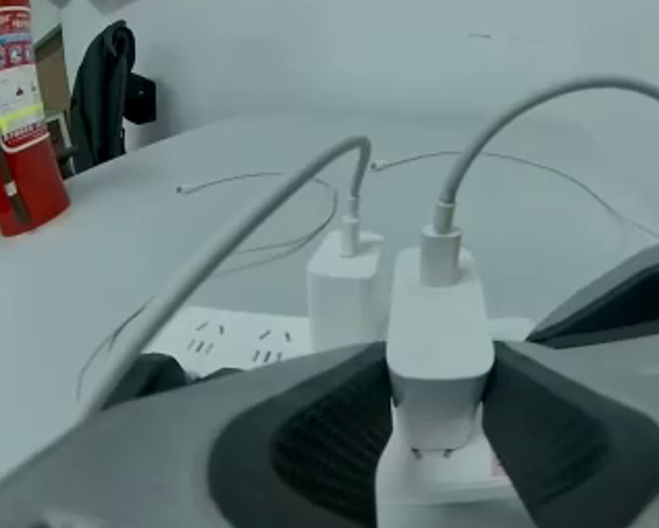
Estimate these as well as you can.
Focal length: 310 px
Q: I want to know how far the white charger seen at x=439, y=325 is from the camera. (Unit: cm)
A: 10.4 centimetres
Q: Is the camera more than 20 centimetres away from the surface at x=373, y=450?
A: nope
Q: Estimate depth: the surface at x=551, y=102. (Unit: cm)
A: 65.2 centimetres
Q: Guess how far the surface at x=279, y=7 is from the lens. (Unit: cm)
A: 97.4 centimetres
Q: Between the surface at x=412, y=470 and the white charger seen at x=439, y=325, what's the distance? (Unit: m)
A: 0.066 metres
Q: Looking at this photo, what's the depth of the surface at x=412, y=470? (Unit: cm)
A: 11.9 centimetres
